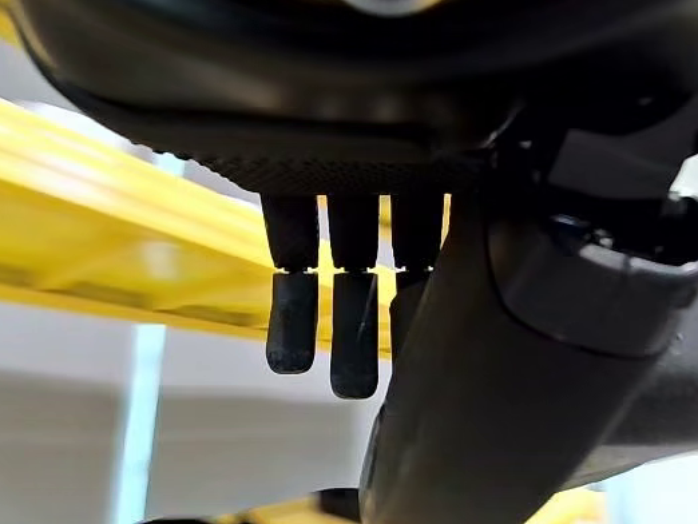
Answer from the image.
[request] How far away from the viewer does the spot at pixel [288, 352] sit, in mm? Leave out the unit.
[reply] 149
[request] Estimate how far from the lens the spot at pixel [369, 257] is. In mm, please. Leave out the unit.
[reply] 151
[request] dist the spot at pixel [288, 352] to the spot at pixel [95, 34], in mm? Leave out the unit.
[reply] 115
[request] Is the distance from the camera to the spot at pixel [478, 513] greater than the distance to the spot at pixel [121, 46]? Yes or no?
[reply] yes
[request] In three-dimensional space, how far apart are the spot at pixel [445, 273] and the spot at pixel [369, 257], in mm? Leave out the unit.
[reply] 87
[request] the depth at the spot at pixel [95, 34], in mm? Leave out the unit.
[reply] 51
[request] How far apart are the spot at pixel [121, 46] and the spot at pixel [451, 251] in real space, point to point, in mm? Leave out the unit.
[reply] 51
